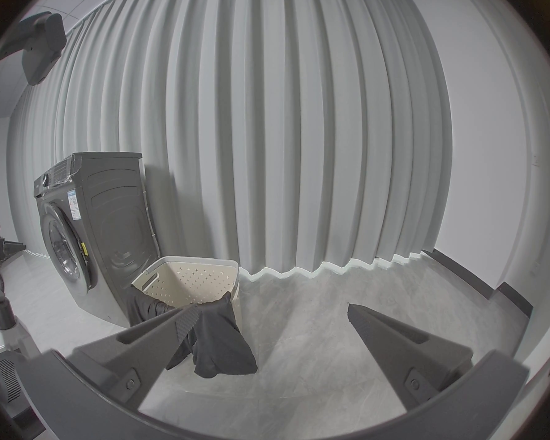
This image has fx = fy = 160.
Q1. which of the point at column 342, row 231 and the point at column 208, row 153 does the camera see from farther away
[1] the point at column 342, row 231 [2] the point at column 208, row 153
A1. 1

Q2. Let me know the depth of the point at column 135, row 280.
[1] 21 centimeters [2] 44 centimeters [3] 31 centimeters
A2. 2

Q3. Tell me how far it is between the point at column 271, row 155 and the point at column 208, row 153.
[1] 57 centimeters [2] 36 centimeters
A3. 2

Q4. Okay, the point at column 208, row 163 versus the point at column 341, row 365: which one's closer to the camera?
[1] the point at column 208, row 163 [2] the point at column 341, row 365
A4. 2

